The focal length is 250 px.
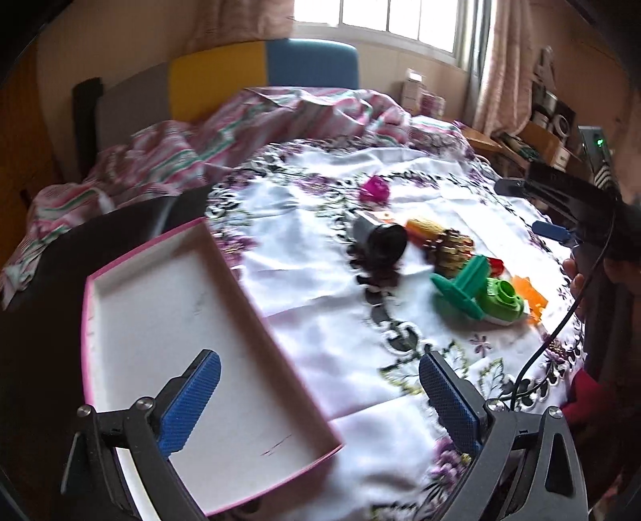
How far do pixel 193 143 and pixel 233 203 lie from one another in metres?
0.42

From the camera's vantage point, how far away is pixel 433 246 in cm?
27.1

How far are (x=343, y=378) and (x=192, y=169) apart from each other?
1.940ft

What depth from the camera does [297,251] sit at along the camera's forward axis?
302 millimetres

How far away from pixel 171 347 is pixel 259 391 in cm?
10.0

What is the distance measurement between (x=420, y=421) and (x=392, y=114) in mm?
658

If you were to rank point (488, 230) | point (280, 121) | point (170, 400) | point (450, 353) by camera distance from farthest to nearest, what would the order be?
point (280, 121)
point (488, 230)
point (450, 353)
point (170, 400)

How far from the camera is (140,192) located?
45.4cm

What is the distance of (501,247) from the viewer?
33.5 centimetres

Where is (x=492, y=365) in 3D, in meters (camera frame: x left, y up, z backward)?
(-0.184, -0.090, -0.200)

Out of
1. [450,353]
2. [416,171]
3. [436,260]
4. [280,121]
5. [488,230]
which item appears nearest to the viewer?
[450,353]

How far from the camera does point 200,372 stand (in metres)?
0.09

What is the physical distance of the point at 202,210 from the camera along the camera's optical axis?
0.36m

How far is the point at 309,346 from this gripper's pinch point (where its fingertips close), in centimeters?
9.2

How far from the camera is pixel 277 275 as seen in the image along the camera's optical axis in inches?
10.76

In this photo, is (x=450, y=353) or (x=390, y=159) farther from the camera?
(x=390, y=159)

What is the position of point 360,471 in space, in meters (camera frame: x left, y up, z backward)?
(-0.032, -0.145, -0.143)

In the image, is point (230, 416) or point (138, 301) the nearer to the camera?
point (230, 416)

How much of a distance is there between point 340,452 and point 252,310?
14.1cm

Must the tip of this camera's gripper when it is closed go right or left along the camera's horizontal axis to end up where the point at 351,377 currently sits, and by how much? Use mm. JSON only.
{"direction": "right", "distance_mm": 29}

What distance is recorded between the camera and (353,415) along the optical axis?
174 mm

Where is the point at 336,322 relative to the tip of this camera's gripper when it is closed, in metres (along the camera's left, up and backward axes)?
(-0.018, -0.007, -0.107)

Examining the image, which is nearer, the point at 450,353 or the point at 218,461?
the point at 218,461

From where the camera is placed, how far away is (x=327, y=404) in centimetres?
18.2

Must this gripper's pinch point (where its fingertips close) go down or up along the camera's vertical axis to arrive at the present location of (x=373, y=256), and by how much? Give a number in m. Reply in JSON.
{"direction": "up", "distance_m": 0.062}

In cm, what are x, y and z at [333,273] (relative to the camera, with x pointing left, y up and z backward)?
(-1.7, 0.7, -28.0)

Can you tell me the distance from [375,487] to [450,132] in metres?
0.76
